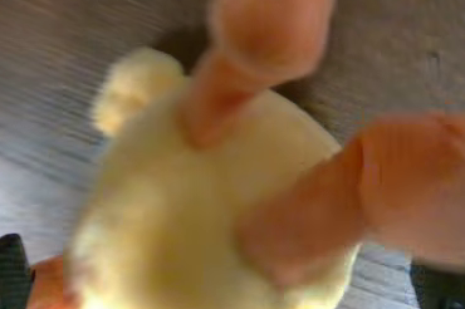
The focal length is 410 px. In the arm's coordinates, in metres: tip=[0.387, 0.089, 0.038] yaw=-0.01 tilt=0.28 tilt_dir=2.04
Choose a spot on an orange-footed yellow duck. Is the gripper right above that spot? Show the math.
Orange-footed yellow duck: pixel (186, 222)
Spot straight below the gripper: (221, 254)
Offset right in the picture ≈ -0.006 m
Offset up in the picture ≈ 0.011 m
Picture right, in the arm's axes = (cos(yaw), sin(yaw)) = (cos(-0.01), sin(-0.01)) = (1.000, -0.010)
Picture up, in the arm's axes = (-sin(yaw), cos(yaw)) = (0.010, 1.000)
Move = offset right * picture right + offset up * picture up = -0.006 * (1.000, -0.010) + 0.011 * (0.010, 1.000) = (-0.006, 0.011) m
Goal = tip + move = (0.387, 0.089) + (-0.006, 0.011) = (0.381, 0.100) m
Length of the move = sqrt((-0.006)^2 + 0.011^2) = 0.013 m
Lined up (within 0.02 m)? 0.013 < 0.02, so yes
